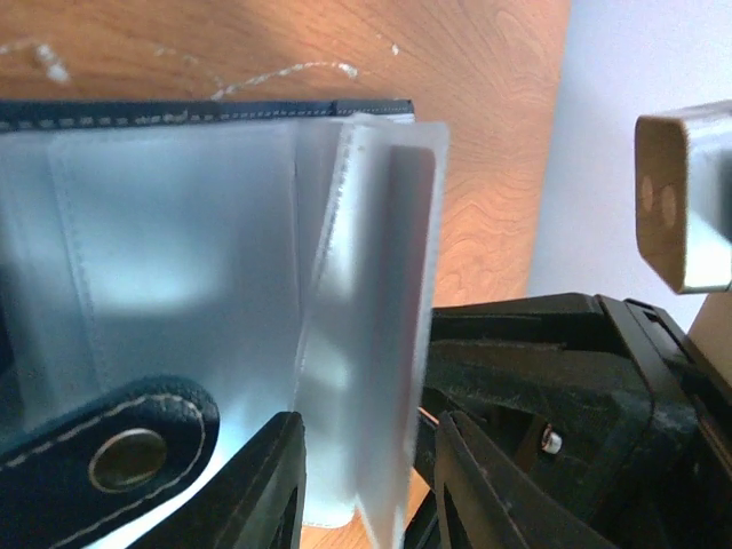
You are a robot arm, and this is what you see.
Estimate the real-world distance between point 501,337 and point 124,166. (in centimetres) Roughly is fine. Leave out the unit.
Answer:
11
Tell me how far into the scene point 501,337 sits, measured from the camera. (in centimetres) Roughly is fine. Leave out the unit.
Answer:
14
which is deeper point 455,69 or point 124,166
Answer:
point 455,69
